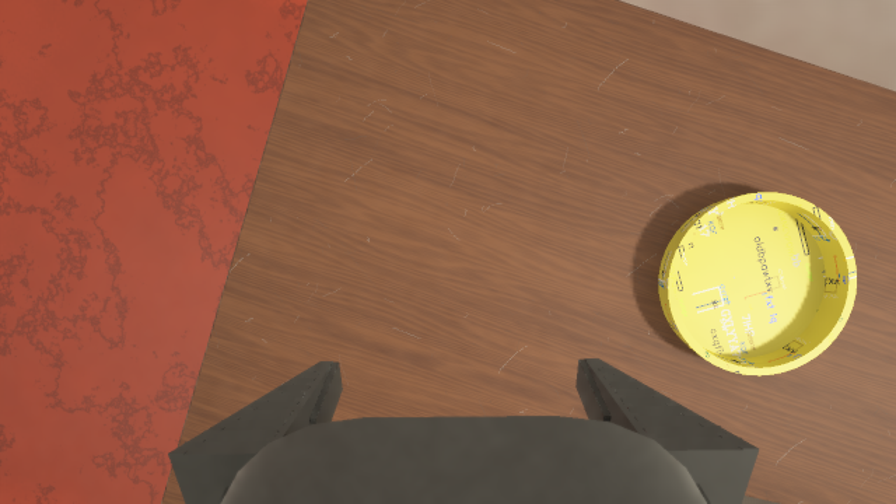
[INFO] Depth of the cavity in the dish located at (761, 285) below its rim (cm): 1.5 cm
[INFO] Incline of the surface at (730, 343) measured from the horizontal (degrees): 0 deg
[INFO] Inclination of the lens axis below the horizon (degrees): 85 deg
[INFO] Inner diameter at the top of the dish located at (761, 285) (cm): 10.1 cm
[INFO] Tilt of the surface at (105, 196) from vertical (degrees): 90 deg
